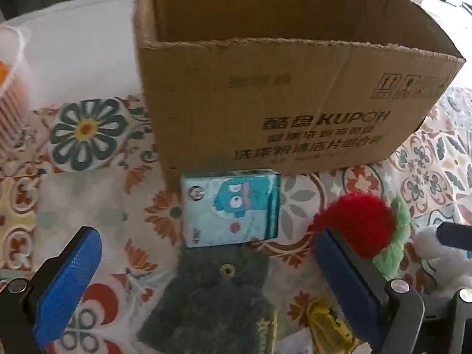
The dark green plush at column 212, row 324 doesn't move. Which way, right or left, does the large cardboard box at column 284, row 64 need to travel in the image to reach it?
A: left
B: right
A
The dark green plush at column 212, row 324 doesn't move. Which direction in the frame, up or down, does the large cardboard box at column 284, row 64 have to travel to reach it?
A: up
B: down
B
If the robot picked up the large cardboard box at column 284, row 64 and carried it to the blue tissue pack at column 227, row 209, would that object end up farther from the camera or closer to it than where it started?
A: closer
B: farther
B
Would the blue tissue pack at column 227, row 209 turn out too wide for fingers spreading to 49 millimeters?
A: No
B: Yes
B
which way does the large cardboard box at column 284, row 64 move in the image to get to the blue tissue pack at column 227, row 209, up or down?
A: up
B: down
B
